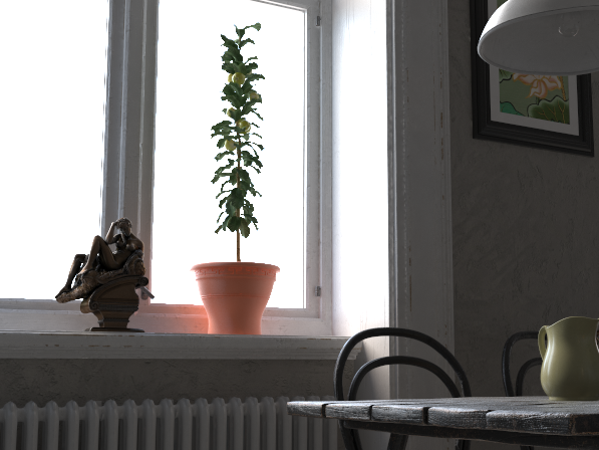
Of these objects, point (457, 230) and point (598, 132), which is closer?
point (457, 230)

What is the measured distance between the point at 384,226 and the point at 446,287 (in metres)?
0.27

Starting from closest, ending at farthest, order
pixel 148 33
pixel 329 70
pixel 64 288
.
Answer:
pixel 64 288 → pixel 148 33 → pixel 329 70

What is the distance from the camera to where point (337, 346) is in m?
2.69

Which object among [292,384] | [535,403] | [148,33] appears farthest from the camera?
[148,33]

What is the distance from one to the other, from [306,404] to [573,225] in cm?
149

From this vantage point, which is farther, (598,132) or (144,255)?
(598,132)

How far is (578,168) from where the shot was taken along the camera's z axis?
119 inches

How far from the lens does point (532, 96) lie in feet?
9.72

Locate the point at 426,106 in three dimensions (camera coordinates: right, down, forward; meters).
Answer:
(0.39, -0.37, 2.74)

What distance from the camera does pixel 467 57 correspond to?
2875 mm

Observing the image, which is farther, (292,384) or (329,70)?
(329,70)

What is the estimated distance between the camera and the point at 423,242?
266 centimetres

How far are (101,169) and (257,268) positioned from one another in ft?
1.87

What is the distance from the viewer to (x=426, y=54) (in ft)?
9.09

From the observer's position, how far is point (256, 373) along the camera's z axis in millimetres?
2627

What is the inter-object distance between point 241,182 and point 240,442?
77 centimetres

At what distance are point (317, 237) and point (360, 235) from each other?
23 cm

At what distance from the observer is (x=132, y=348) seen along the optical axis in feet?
7.98

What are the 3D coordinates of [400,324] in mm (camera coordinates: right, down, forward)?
(297, 293, 2586)

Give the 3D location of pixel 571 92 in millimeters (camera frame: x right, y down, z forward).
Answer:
(947, -462, 3042)

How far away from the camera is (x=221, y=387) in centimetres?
258

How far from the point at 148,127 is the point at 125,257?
468 mm
